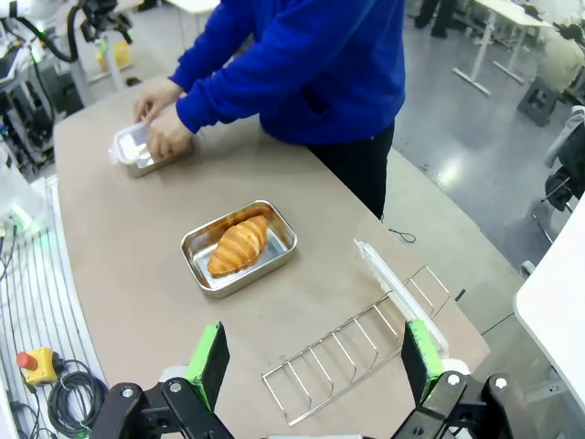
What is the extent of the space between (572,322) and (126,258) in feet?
3.147

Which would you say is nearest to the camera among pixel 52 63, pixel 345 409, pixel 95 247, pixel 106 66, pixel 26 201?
pixel 345 409

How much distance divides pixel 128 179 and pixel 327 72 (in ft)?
1.665

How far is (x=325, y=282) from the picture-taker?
22.83 inches

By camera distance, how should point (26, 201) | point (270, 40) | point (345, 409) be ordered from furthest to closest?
point (26, 201) → point (270, 40) → point (345, 409)

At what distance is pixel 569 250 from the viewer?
628 mm

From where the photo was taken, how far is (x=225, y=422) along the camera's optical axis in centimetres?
43.9

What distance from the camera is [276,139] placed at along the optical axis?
79.2 centimetres

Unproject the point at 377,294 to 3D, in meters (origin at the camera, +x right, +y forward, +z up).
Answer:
(0.151, 0.567, -0.118)

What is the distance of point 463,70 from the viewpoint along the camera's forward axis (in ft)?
9.639

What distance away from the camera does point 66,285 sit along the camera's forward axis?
0.693 meters

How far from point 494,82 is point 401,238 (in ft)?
8.404

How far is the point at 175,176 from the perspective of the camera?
2.359 feet

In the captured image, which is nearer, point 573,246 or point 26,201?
point 573,246

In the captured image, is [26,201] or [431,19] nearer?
[26,201]

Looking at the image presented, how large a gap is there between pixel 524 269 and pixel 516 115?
1.827m

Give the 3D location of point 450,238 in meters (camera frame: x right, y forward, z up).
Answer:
(0.881, 1.713, -0.056)

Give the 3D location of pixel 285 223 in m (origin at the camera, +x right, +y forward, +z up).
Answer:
(-0.012, 0.598, 0.008)

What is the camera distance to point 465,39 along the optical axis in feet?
11.549

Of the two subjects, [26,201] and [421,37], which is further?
[421,37]

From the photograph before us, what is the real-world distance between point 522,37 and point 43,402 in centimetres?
477.1

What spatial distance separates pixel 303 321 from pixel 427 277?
0.248 metres

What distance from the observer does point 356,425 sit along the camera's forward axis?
437mm
